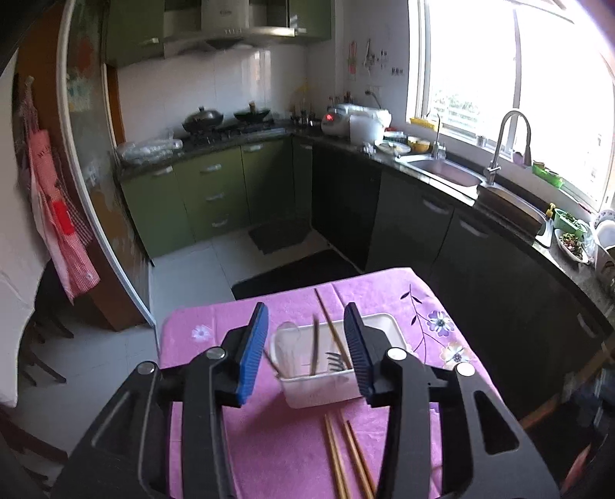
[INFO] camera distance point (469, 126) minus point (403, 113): -0.26 m
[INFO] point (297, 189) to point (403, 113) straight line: 1.01 m
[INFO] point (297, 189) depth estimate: 1.84 m
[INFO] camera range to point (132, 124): 1.31 m
